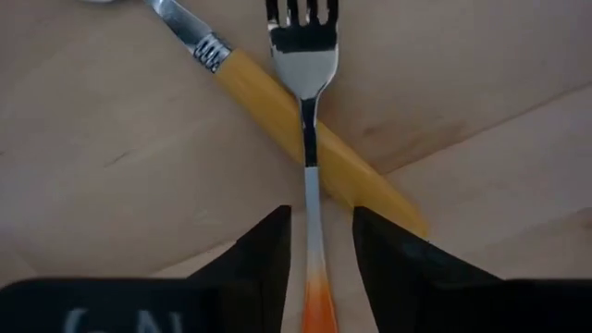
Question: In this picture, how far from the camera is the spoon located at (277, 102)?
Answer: Around 100 millimeters

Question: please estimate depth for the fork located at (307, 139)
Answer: Around 101 millimeters

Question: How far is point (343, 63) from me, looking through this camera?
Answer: Around 99 millimeters

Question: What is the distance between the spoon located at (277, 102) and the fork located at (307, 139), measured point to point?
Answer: Around 16 millimeters

